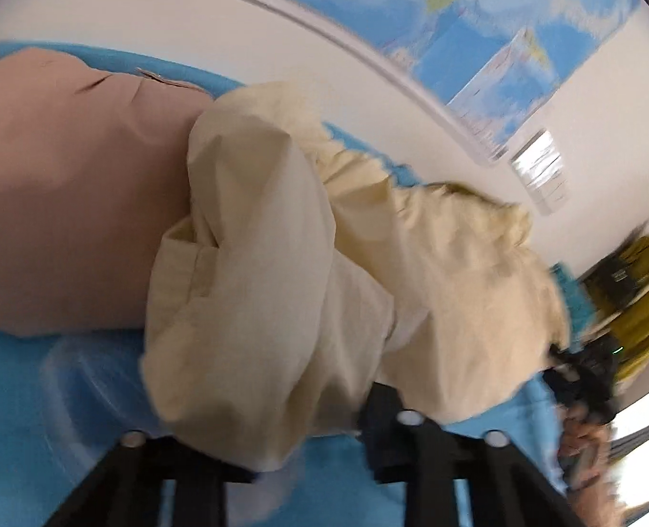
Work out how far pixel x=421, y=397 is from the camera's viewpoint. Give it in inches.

It's roughly 5.4 inches from the lens.

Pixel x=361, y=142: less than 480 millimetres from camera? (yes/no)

yes

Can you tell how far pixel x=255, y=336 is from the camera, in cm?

Around 6.6 centimetres.

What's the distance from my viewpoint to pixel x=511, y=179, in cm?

That's 42.9 centimetres.

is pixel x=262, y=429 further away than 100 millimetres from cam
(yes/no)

no

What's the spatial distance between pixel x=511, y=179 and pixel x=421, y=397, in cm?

About 46.3 centimetres apart.

